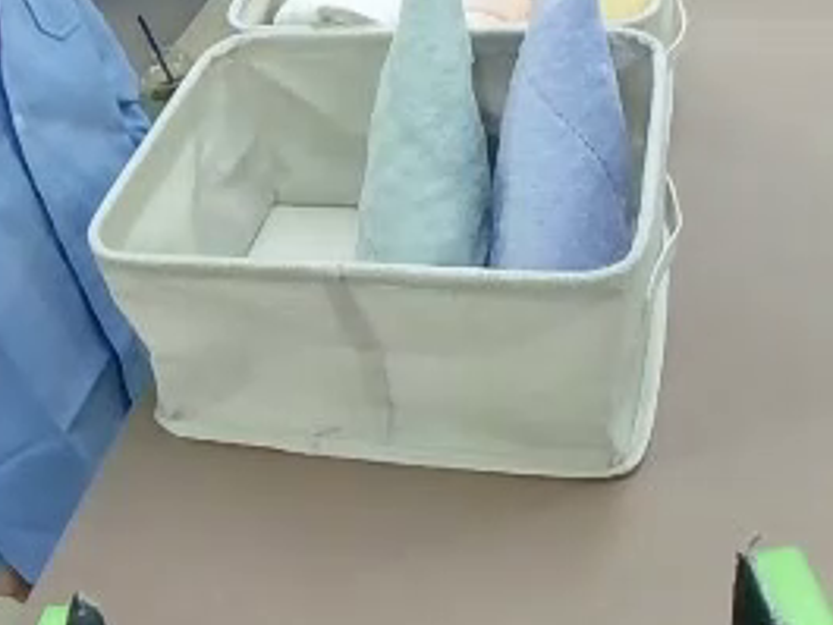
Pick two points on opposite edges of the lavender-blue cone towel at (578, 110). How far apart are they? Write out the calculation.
Real size ≈ 6.0 cm
Edge pixels: (507, 107), (620, 112)
Apparent size = √((620 − 507)² + (112 − 107)²) = 113 px
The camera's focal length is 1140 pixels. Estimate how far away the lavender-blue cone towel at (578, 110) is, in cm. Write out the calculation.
Distance = focal length × real size ÷ apparent size = 1140 × 6.0 ÷ 113 = 60.5 cm
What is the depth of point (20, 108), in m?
0.593
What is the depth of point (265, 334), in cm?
56.7
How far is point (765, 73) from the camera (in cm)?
81.1
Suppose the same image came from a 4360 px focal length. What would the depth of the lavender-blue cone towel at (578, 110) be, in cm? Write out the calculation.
Distance = focal length × real size ÷ apparent size = 4360 × 6.0 ÷ 113 = 231.5 cm
